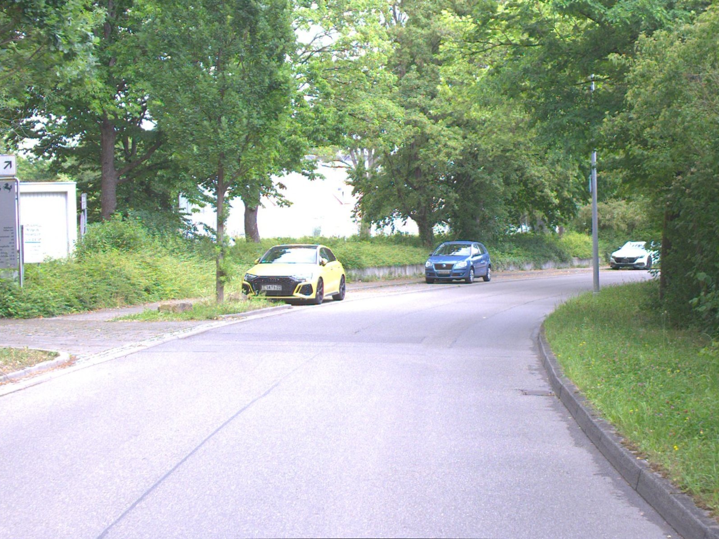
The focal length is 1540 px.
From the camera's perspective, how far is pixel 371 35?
50342 millimetres

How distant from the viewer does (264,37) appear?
104ft

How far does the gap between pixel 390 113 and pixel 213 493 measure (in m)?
42.6

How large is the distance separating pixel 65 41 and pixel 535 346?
9.50 metres

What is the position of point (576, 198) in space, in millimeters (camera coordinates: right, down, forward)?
(10642, -3435, 75410)

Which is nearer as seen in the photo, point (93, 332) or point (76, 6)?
point (76, 6)

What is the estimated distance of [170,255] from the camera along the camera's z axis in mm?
39459

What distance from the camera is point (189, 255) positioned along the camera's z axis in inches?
1655

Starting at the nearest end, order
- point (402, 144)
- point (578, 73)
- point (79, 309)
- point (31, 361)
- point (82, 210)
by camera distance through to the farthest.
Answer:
1. point (31, 361)
2. point (578, 73)
3. point (79, 309)
4. point (82, 210)
5. point (402, 144)

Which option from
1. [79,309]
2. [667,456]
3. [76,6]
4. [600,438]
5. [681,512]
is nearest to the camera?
[681,512]

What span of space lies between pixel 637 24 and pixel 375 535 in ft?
49.5

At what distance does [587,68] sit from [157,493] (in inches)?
663

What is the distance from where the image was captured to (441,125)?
57.4 meters

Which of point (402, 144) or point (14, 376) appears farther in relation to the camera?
point (402, 144)

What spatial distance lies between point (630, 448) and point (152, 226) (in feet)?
113

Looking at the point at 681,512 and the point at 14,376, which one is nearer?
the point at 681,512

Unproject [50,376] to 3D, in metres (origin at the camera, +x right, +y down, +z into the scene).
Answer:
(-3.47, 1.20, 17.27)

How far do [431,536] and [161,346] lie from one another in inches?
558

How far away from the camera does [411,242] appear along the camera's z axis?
6864 centimetres

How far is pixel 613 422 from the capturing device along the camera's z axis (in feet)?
39.4

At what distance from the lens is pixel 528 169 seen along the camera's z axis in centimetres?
6163

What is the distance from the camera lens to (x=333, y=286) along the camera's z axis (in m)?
36.5

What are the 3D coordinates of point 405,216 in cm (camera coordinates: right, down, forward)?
(216, -248, 7309)
